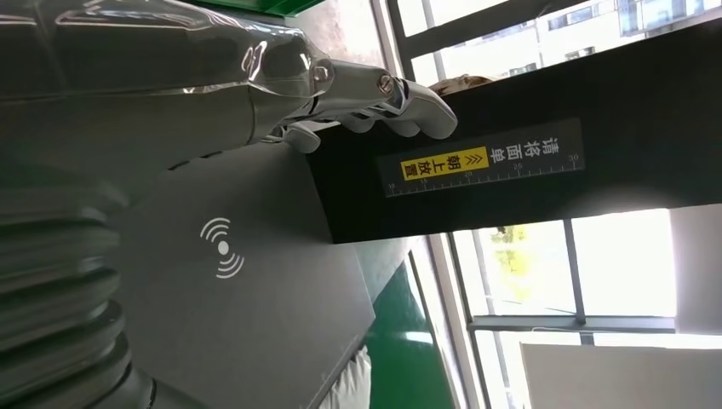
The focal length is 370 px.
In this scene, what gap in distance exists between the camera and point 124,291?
0.714ft

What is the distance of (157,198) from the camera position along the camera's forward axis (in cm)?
24.6
